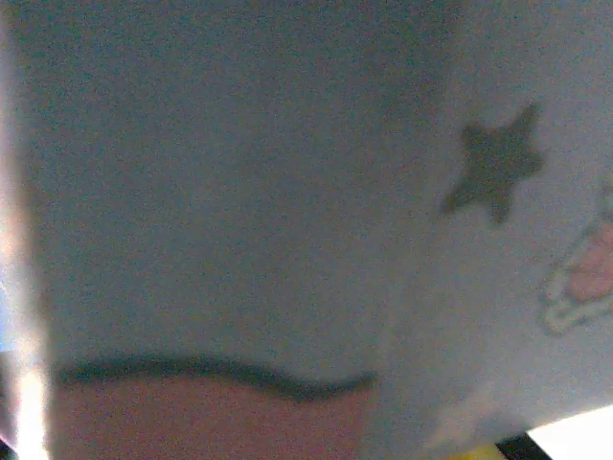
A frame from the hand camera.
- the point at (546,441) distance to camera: 9.2 cm
